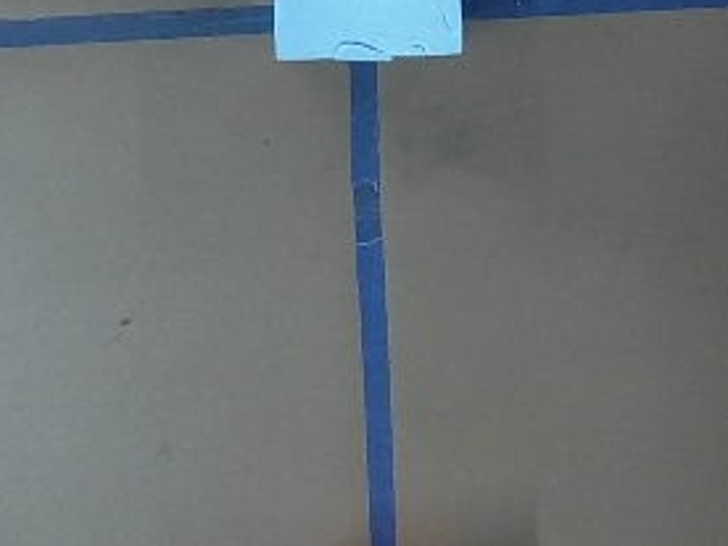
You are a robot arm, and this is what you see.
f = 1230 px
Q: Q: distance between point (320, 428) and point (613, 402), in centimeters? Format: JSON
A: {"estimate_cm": 11.3}
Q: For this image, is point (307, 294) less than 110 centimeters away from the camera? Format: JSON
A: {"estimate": true}
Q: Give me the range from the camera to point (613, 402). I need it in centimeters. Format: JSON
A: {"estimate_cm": 47.4}
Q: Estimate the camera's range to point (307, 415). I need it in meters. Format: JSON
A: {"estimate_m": 0.471}
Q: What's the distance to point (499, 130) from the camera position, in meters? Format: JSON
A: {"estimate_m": 0.451}
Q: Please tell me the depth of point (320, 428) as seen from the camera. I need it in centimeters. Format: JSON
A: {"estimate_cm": 47.2}
